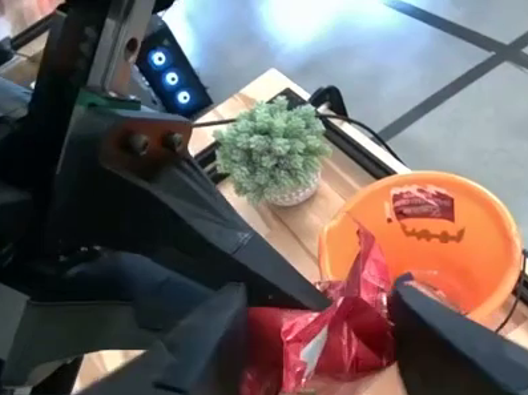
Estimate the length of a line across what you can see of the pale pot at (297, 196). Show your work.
Actual size ≈ 7.0 cm
Opposite edges: (272, 204), (318, 184)
Size in the image = √((318 - 272)² + (204 - 184)²) = 50 px
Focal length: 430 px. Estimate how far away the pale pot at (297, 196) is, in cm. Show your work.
Distance from the camera = focal length · actual size / size in the image = 430 · 7.0 / 50 = 60.2 cm
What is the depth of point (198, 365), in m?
0.066
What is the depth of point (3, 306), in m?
0.105
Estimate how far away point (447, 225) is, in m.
0.442
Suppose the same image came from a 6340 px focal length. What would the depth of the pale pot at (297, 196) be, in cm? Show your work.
Distance from the camera = focal length · actual size / size in the image = 6340 · 7.0 / 50 = 887.6 cm
